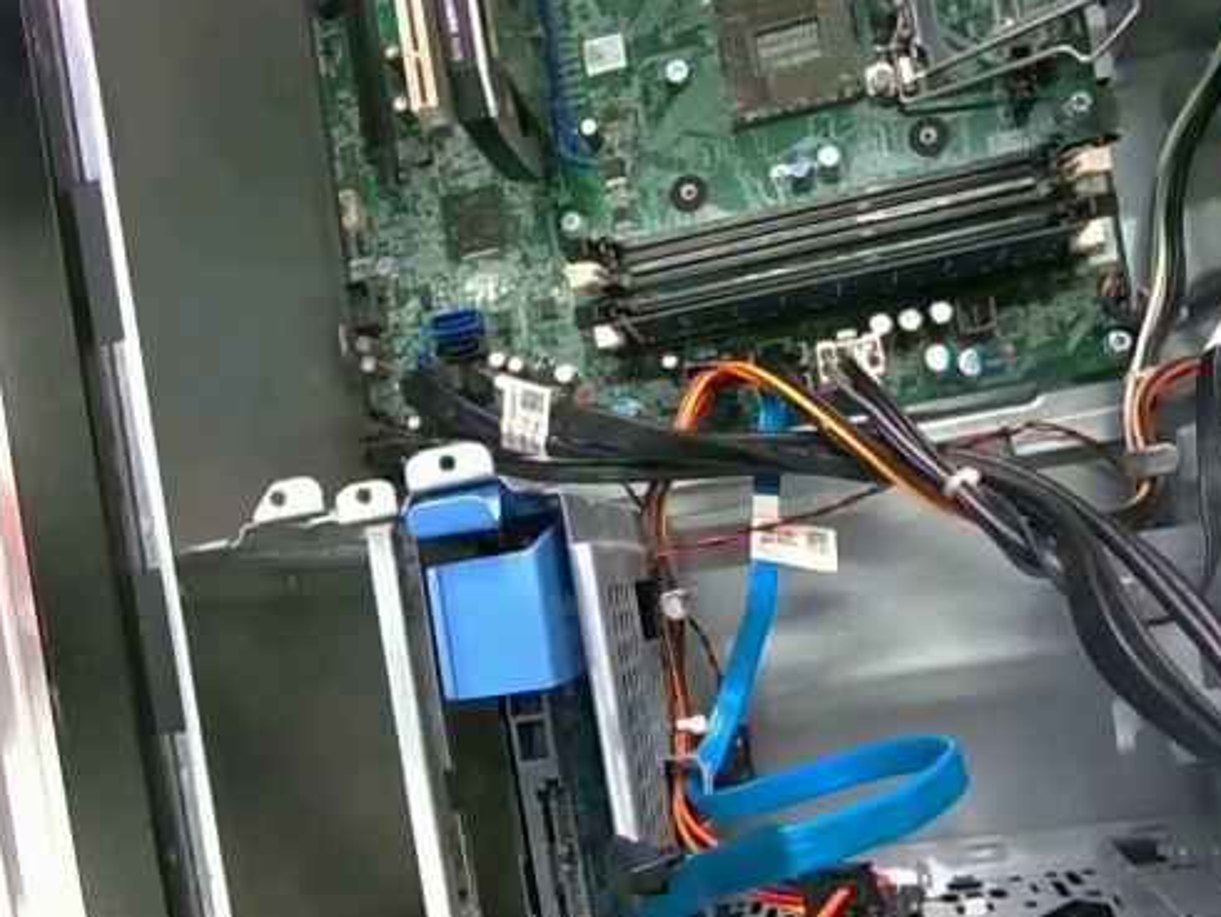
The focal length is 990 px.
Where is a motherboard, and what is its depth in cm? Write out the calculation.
Location: (614, 183)
Edges: (339, 203), (1109, 181)
Size in pixels = sqrt((1109 - 339)**2 + (203 - 181)**2) = 770 px
True size ~ 24.2 cm
Distance = focal length * true size / size in pixels = 990 * 24.2 / 770 = 31.1 cm
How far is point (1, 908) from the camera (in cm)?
40.2
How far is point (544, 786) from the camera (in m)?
0.191
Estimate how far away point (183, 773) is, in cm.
19.1
